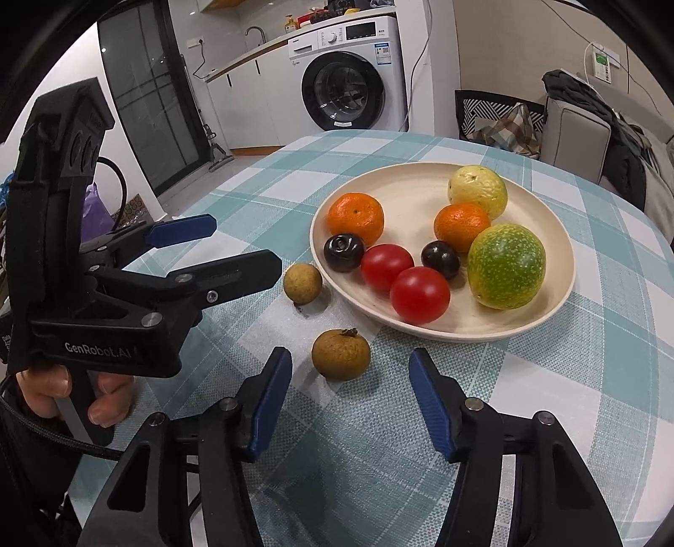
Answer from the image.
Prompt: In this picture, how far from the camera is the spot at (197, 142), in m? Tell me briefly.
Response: The z-distance from the camera to the spot at (197, 142) is 1.76 metres.

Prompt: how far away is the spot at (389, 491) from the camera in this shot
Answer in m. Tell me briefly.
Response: The distance from the camera to the spot at (389, 491) is 0.09 metres.

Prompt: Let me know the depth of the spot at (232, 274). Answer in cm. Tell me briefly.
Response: The camera sees the spot at (232, 274) at a depth of 10 centimetres.

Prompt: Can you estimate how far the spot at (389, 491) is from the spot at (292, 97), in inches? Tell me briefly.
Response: The distance separating the spot at (292, 97) and the spot at (389, 491) is roughly 70 inches.

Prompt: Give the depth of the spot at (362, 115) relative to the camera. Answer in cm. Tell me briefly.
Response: From the viewpoint of this photo, the spot at (362, 115) is 101 centimetres away.

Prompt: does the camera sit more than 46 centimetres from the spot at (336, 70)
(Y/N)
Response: Y

